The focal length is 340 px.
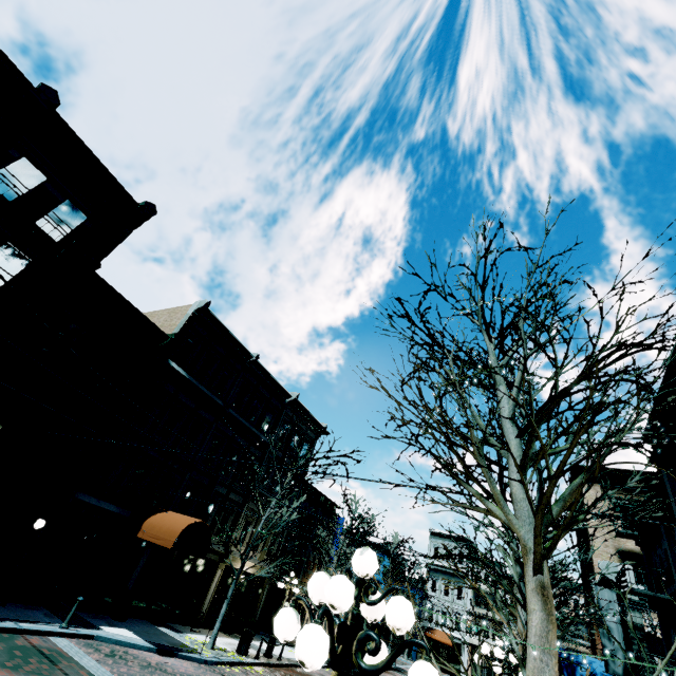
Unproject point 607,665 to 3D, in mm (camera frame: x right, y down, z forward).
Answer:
(10667, 12963, 13359)

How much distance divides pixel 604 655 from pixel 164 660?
56.0 feet

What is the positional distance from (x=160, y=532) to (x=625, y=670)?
19.2m

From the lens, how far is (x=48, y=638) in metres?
10.6

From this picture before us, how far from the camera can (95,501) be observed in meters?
14.4

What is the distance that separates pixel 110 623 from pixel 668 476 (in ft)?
67.1

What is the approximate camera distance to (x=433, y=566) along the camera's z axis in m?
45.2

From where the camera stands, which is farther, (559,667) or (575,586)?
(559,667)

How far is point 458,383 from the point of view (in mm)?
4410

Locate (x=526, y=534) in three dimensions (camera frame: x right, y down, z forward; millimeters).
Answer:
(2260, 2361, 4051)

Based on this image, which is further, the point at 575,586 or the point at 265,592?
the point at 265,592

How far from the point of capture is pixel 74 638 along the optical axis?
11305 mm

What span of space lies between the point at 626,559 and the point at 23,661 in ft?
85.3

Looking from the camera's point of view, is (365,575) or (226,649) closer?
(365,575)

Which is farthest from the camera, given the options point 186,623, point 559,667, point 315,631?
point 186,623

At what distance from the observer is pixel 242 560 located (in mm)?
16016

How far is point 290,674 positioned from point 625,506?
20.7 m

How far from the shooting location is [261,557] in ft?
73.2

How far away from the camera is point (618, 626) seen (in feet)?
45.6

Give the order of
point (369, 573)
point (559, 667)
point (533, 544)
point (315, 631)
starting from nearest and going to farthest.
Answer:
1. point (315, 631)
2. point (369, 573)
3. point (533, 544)
4. point (559, 667)

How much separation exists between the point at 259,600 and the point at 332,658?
24.9 metres

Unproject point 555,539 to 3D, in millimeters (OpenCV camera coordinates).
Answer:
(2445, 2266, 3807)

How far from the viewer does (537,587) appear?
3.78m
